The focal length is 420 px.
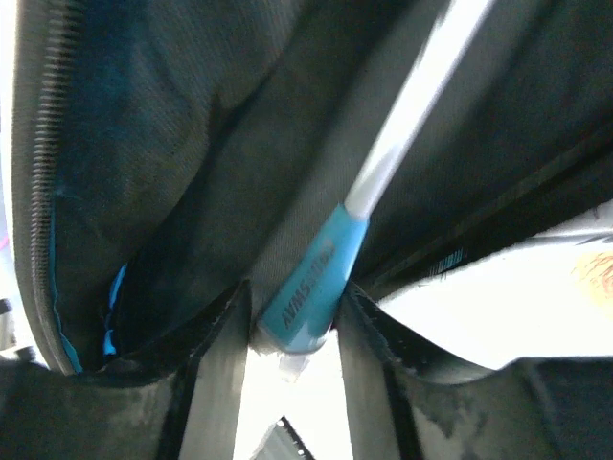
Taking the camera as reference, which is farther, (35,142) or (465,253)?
(465,253)

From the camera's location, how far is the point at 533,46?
0.512ft

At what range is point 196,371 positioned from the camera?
2.80 inches

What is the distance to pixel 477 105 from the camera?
6.70 inches

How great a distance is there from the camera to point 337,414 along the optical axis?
277 mm

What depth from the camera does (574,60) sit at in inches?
6.00

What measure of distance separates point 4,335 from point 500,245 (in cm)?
89.1

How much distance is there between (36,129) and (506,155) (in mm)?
166

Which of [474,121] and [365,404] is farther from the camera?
[474,121]

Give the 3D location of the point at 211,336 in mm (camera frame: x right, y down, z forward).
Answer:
(-21, 23, 90)

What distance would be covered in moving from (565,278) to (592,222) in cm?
2.6

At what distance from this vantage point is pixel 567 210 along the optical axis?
0.167 m

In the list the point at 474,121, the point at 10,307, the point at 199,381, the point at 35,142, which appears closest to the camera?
the point at 199,381

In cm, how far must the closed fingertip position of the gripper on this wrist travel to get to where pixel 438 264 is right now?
9.1

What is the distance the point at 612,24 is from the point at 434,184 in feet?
0.272

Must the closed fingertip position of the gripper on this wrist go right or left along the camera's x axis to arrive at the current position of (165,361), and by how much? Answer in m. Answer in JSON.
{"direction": "left", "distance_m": 0.021}

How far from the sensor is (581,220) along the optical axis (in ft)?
0.541

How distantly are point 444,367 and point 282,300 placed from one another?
68 mm

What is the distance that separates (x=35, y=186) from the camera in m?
0.106

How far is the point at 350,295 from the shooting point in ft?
0.398

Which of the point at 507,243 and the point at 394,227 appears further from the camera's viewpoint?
the point at 394,227

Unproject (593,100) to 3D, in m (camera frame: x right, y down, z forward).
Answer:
(0.104, -0.047, 0.153)

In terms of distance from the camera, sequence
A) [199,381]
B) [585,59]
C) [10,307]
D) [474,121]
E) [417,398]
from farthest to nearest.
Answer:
[10,307]
[474,121]
[585,59]
[199,381]
[417,398]

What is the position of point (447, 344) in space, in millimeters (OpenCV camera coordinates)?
(73, 59, 214)

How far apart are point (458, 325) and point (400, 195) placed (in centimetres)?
7.2

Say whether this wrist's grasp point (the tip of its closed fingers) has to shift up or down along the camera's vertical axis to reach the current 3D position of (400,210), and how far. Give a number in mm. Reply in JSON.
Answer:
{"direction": "up", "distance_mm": 30}

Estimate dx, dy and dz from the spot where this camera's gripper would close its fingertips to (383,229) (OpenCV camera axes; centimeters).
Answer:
(4.4, -2.0, 6.2)
